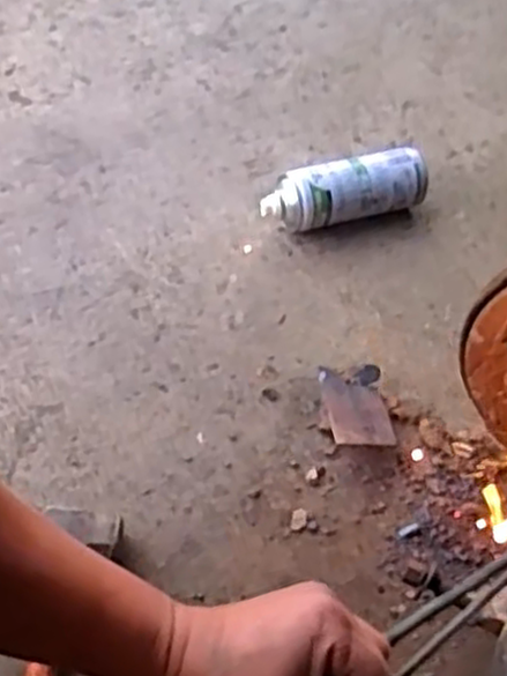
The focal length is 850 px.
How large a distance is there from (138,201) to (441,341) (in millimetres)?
367

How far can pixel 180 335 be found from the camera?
0.874 metres

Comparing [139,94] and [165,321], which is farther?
[139,94]

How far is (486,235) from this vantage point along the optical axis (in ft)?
3.279

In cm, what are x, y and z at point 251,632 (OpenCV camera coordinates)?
(-0.1, 14.5, 41.0)

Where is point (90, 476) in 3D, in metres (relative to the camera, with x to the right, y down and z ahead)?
(-0.151, 0.129, 0.777)

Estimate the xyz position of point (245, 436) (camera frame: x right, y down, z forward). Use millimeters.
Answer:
(-8, 96, 819)

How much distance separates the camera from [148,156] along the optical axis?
99.8cm

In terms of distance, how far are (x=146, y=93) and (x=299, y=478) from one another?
1.696ft

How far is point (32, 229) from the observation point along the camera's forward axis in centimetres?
92.4

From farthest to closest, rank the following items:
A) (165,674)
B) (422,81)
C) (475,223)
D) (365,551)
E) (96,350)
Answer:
(422,81), (475,223), (96,350), (365,551), (165,674)

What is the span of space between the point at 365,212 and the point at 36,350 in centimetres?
38.4

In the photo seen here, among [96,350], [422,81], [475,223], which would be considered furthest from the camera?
[422,81]

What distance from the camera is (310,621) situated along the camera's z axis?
409 mm

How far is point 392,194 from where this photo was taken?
3.115 feet

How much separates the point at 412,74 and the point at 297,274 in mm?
355

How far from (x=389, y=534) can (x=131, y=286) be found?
0.367 m

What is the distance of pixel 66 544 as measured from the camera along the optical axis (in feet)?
1.270

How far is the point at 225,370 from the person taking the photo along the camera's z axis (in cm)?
85.4

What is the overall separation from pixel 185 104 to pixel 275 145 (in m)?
0.118

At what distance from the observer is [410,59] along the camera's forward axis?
1.139 metres

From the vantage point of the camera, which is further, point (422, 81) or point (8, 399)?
point (422, 81)
